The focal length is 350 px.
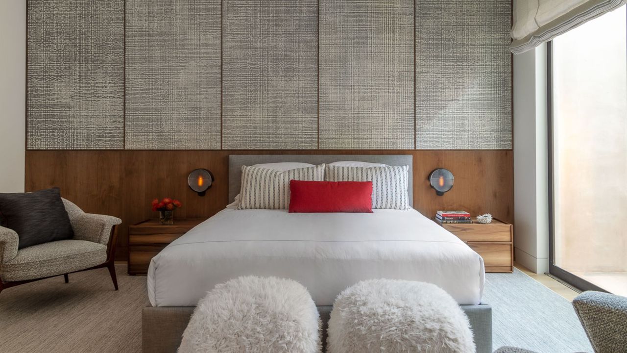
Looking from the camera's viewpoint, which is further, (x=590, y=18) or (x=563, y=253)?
(x=563, y=253)

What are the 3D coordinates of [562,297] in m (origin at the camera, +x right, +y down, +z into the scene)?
(1.83, 0.89, 2.58)

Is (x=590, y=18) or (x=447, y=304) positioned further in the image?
(x=590, y=18)

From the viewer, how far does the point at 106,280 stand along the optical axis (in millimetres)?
3059

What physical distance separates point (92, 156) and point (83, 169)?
0.17 m

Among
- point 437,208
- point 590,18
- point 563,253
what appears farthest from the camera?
point 437,208

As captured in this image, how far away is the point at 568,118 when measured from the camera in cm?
296

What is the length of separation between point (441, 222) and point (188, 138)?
2.61 meters

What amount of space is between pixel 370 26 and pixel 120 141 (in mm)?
2800

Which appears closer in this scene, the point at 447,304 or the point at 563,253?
the point at 447,304

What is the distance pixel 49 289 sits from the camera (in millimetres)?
2828

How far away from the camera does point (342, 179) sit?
3100 millimetres

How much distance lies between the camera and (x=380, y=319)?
138 cm

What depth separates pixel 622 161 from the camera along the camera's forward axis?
2.40m

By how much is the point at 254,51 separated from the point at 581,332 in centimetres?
342

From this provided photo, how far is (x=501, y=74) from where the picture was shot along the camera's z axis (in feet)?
11.7

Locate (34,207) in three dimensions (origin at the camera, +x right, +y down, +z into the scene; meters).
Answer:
(-2.09, 0.23, 2.63)

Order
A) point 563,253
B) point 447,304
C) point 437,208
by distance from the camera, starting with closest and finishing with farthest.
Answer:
point 447,304 → point 563,253 → point 437,208

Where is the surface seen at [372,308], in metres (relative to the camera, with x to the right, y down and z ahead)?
(0.24, 0.53, 1.41)

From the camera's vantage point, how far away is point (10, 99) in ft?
11.0

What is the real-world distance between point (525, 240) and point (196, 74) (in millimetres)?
3626

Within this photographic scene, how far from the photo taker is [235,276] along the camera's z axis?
1.71 m

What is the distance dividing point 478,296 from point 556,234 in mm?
1931
